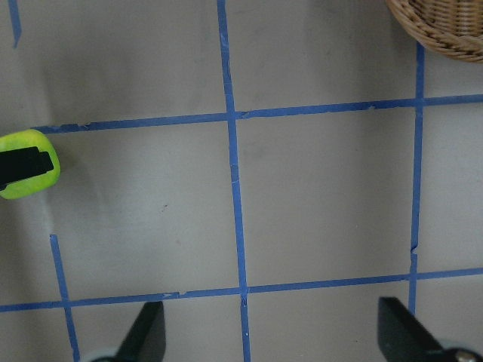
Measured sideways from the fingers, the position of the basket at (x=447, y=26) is 0.23 meters right.
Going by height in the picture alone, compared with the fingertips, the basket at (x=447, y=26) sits higher.
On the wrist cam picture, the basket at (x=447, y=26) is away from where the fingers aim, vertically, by 0.21 meters up.
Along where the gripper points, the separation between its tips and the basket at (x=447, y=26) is 0.28 meters.
